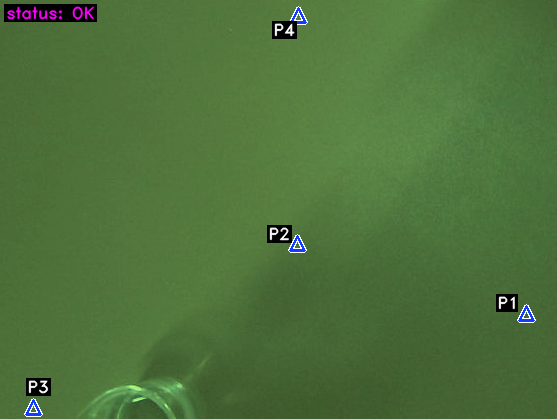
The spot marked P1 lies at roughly 28.2 centimeters from the camera.
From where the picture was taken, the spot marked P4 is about 32.8 centimeters away.
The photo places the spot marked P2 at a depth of 29.4 centimeters.
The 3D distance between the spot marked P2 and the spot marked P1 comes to 13.6 centimeters.
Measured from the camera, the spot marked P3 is 27.7 centimeters away.
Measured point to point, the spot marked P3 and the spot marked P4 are 29.7 centimeters apart.
